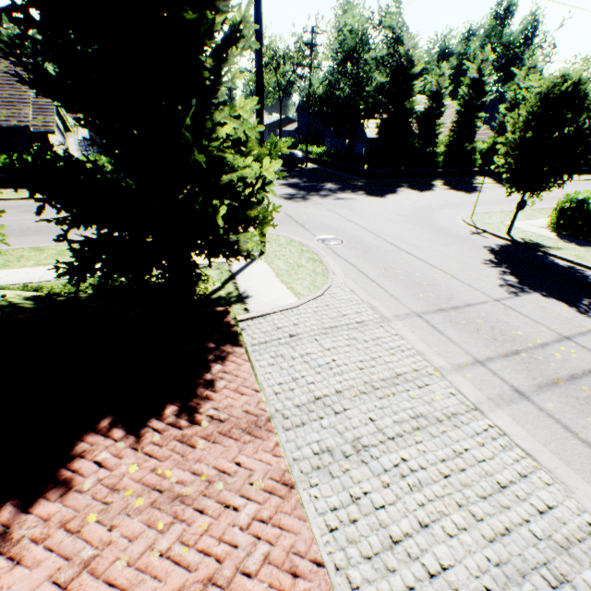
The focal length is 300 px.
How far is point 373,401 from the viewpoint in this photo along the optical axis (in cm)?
496

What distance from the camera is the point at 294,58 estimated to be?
49719 millimetres

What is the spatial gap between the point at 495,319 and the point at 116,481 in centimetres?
824

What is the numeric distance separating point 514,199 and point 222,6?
23.6m

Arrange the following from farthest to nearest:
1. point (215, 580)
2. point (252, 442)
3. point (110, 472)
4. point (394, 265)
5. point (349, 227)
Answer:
1. point (349, 227)
2. point (394, 265)
3. point (252, 442)
4. point (110, 472)
5. point (215, 580)

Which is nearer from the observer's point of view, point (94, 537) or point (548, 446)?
point (94, 537)

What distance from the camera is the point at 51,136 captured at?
21266 millimetres

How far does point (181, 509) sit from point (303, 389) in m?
2.46

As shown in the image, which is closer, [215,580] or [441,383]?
[215,580]

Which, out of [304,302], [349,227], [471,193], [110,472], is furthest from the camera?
[471,193]

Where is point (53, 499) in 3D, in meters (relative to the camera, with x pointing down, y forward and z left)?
(2.22, 3.22, 2.64)

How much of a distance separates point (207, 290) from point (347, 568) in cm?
643

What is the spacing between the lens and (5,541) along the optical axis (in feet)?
9.35

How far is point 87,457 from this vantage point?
144 inches

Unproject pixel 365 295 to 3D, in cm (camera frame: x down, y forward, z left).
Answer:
(-1, 825, -195)

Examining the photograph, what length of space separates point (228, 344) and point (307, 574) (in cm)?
392

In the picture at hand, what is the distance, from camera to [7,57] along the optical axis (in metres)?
4.54

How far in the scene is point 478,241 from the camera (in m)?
12.8

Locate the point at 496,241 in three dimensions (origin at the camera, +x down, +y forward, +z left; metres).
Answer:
(-2.37, 12.95, -8.80)

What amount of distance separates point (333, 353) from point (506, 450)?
305 centimetres

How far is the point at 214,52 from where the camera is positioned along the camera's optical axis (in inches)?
216

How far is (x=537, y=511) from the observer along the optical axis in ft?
11.8
